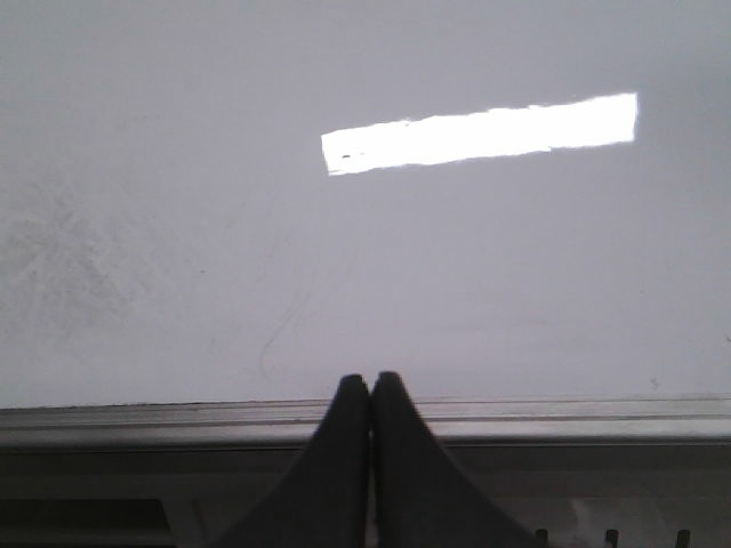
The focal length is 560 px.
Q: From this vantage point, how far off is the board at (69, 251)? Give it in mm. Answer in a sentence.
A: Its depth is about 318 mm.
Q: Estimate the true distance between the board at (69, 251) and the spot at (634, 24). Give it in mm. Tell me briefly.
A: Close to 331 mm.
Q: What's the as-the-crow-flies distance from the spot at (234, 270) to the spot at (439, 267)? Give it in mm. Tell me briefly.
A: Approximately 108 mm.
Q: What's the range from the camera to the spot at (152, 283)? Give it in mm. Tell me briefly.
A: About 304 mm from the camera.
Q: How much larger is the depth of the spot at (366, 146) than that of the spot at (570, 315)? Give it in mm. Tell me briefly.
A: Estimated 42 mm.
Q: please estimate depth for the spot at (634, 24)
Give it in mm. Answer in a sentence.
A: The spot at (634, 24) sits about 296 mm away.
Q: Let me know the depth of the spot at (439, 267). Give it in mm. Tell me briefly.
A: Looks like 279 mm.
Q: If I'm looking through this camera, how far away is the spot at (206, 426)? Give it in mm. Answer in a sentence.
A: Its depth is about 274 mm.
